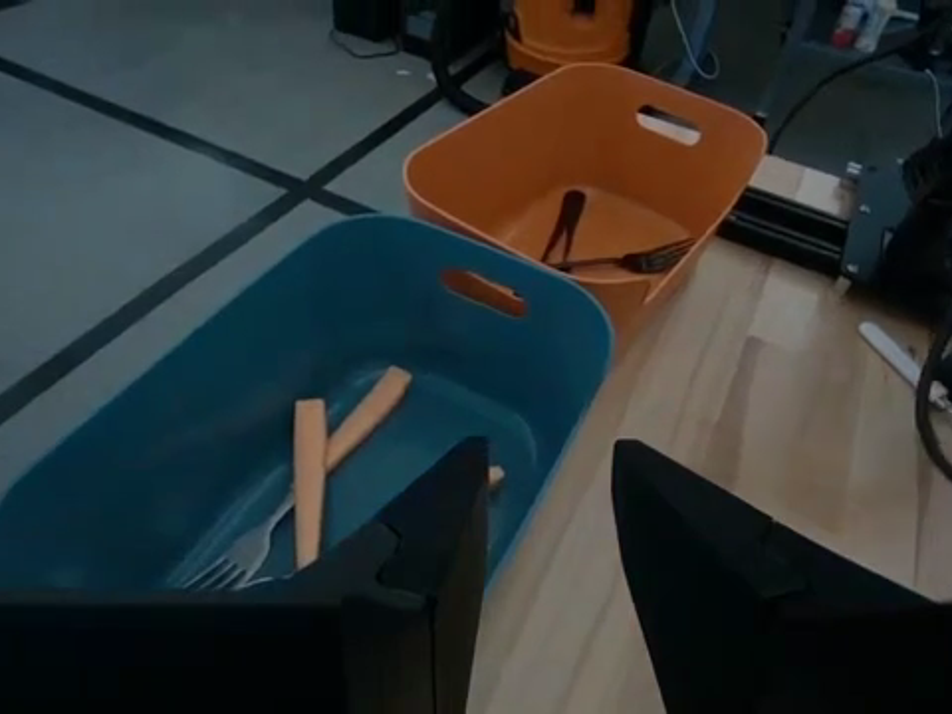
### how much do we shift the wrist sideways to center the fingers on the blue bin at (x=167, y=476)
My estimate is 176 millimeters left.

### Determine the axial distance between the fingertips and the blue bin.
I'd say 178 millimeters.

